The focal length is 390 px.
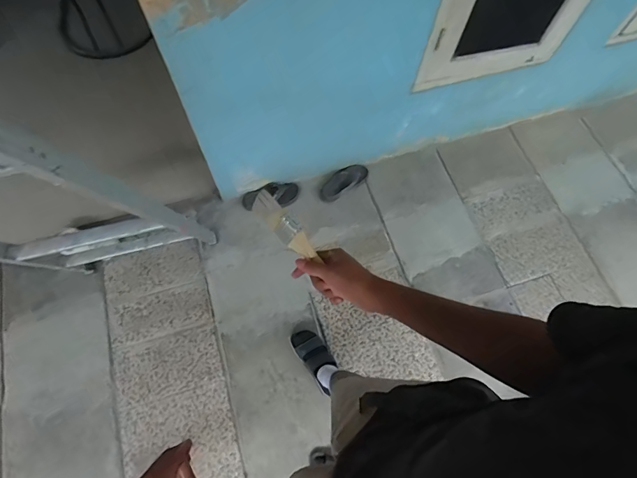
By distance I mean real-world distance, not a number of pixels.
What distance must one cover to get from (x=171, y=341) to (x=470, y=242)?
137.1 centimetres

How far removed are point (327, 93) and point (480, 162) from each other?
0.92 metres

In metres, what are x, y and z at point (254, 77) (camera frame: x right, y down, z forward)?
(-0.260, -0.655, 1.585)

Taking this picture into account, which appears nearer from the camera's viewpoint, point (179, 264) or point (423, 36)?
point (423, 36)

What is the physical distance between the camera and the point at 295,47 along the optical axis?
153.1 centimetres

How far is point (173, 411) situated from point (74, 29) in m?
2.05

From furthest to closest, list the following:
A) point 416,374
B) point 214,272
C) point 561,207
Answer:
point 561,207
point 214,272
point 416,374

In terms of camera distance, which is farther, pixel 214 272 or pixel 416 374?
pixel 214 272

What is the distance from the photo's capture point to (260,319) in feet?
5.24

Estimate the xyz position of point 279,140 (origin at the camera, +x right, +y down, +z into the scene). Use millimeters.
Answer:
(-182, -453, 1799)

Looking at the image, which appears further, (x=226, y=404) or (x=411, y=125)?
(x=411, y=125)

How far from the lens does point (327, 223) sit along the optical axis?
182.8cm

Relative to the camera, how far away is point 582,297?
1686 millimetres

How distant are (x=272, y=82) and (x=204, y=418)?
4.429 feet

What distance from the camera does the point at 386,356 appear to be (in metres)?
1.55

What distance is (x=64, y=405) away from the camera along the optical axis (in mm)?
1431

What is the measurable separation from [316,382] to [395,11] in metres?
1.35

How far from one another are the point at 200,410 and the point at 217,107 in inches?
47.24

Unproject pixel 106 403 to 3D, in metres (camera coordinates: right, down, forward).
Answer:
(-0.801, 0.621, 1.471)

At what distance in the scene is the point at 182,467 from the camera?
354mm

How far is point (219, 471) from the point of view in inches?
54.95

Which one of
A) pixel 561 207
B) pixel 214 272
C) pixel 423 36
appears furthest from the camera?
pixel 561 207

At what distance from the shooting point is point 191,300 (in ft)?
5.35
